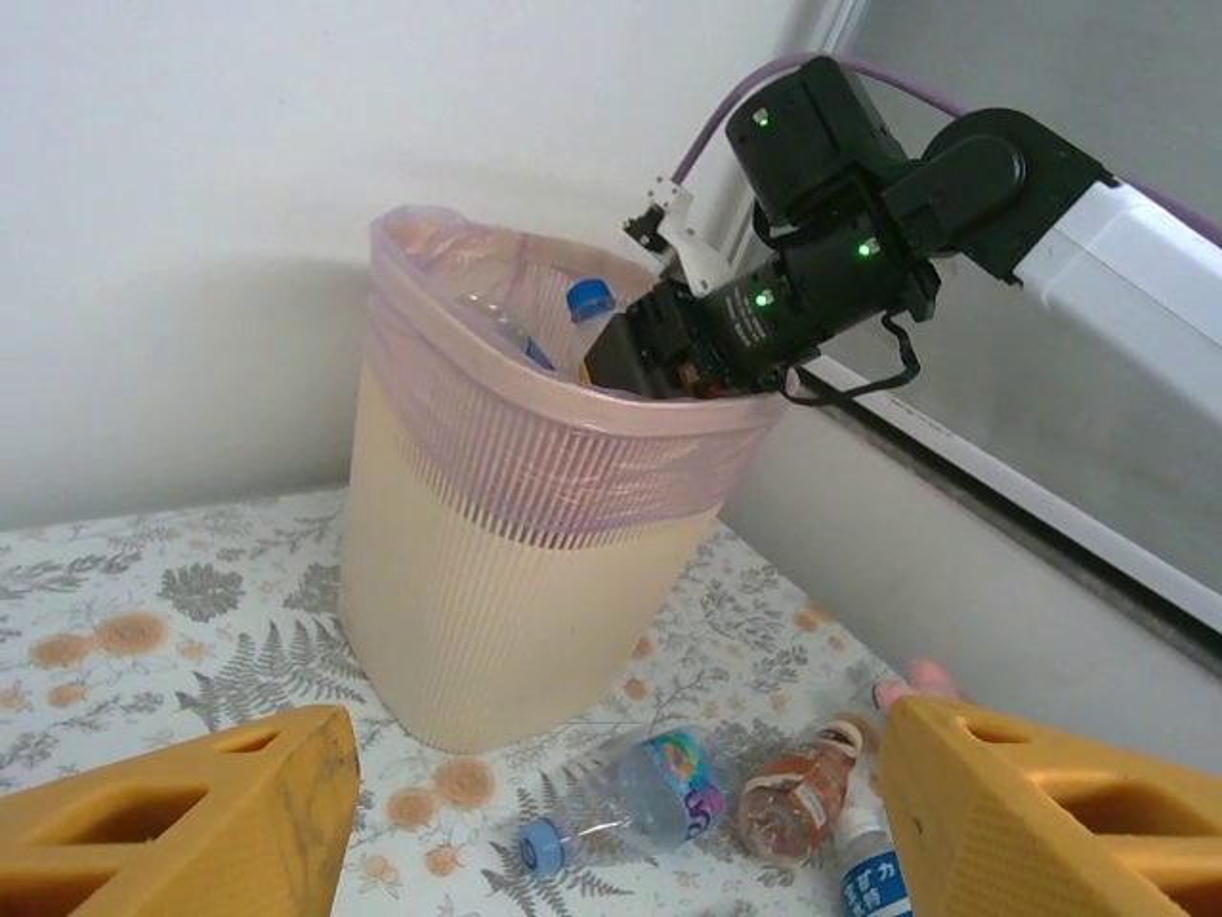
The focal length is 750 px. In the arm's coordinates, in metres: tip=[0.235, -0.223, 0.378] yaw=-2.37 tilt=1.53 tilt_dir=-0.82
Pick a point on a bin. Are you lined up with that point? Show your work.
Bin: at (516, 575)
Where the gripper would land if it went straight down: below the picture
Offset right in the picture ≈ 0.005 m
Offset up in the picture ≈ 0.288 m
Picture right, in the arm's axes = (cos(yaw), sin(yaw)) = (cos(-2.37), sin(-2.37)) = (-0.717, -0.697)
Picture up, in the arm's axes = (-sin(yaw), cos(yaw)) = (0.697, -0.717)
Move = offset right × picture right + offset up × picture up = 0.005 × (-0.717, -0.697) + 0.288 × (0.697, -0.717) = (0.197, -0.210) m
New position = tip + move = (0.235, -0.223) + (0.197, -0.210) = (0.432, -0.433) m
Length of the move = √(0.197² + (-0.210)²) = 0.288 m
Lined up (within 0.02 m)? 0.288 ≥ 0.02, so no
